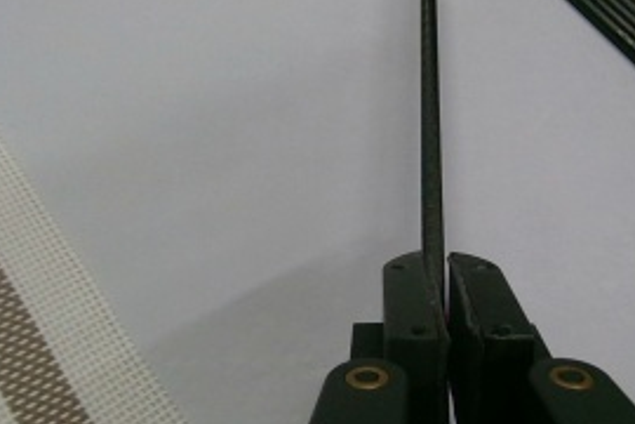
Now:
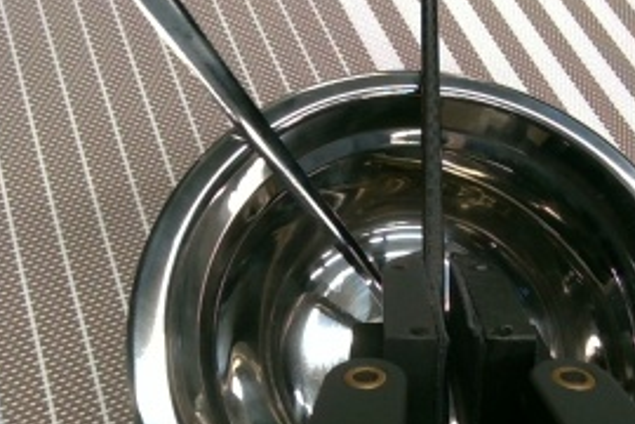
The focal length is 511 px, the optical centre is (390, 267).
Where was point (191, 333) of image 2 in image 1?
out of view
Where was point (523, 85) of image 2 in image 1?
out of view
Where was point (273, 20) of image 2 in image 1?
out of view
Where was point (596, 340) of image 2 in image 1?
out of view
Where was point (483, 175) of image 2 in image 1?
out of view
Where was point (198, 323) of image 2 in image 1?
out of view
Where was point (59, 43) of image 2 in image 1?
out of view
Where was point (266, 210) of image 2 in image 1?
out of view
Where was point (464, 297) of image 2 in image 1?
on the gripper
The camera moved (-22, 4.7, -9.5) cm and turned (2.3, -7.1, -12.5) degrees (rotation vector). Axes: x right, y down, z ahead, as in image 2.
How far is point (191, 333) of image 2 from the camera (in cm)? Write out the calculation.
In image 1: out of view, so can't triangulate
Depth by eye ~ 11.3 cm
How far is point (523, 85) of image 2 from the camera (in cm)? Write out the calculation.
In image 1: out of view, so can't triangulate
Depth by eye ~ 21.4 cm
